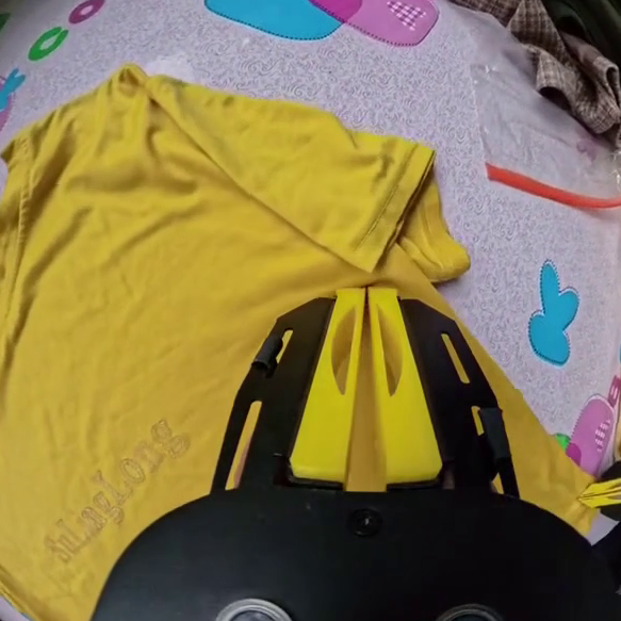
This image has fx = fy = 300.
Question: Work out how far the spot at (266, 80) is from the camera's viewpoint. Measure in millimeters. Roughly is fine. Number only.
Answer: 211

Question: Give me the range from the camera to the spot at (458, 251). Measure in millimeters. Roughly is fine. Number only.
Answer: 223

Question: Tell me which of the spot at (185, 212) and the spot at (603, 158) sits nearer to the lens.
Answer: spot at (185, 212)

